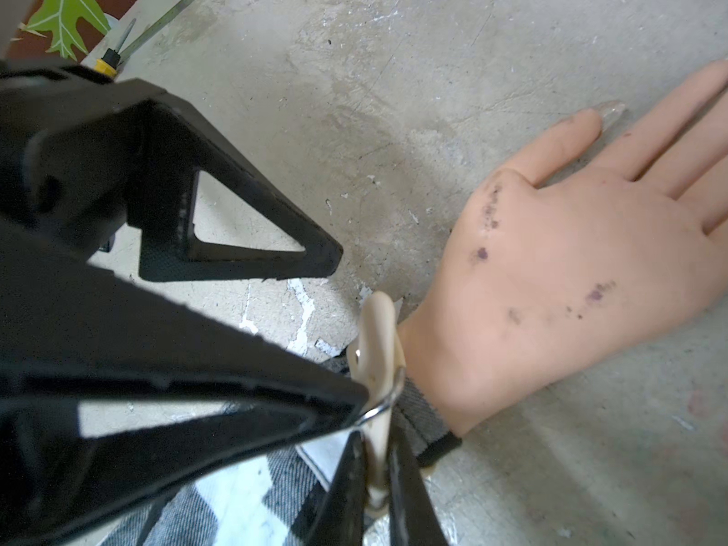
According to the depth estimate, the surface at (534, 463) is 12.7 cm from the camera.
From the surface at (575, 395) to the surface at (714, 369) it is 5.0 cm.
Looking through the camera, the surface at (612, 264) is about 10.5 cm away.
